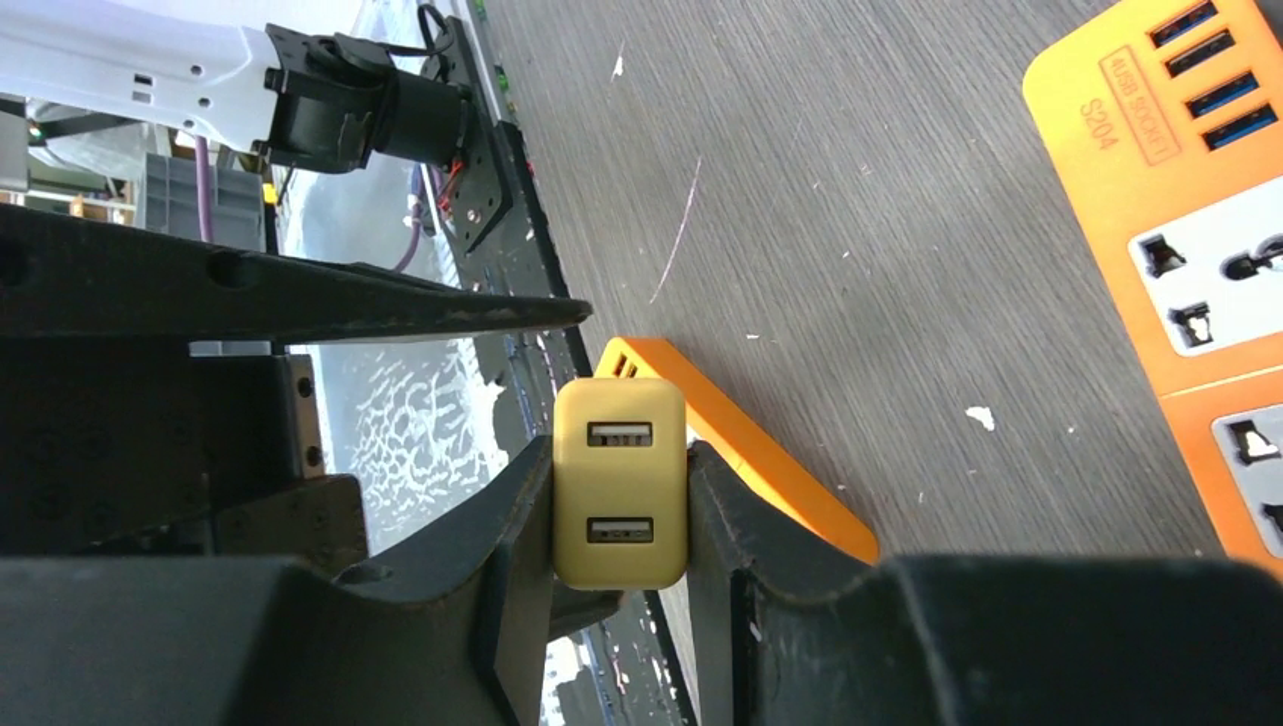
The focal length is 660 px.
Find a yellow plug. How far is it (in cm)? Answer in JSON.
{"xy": [621, 545], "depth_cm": 12.1}
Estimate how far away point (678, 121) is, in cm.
34.1
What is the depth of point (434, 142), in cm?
49.0
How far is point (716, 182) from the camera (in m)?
0.321
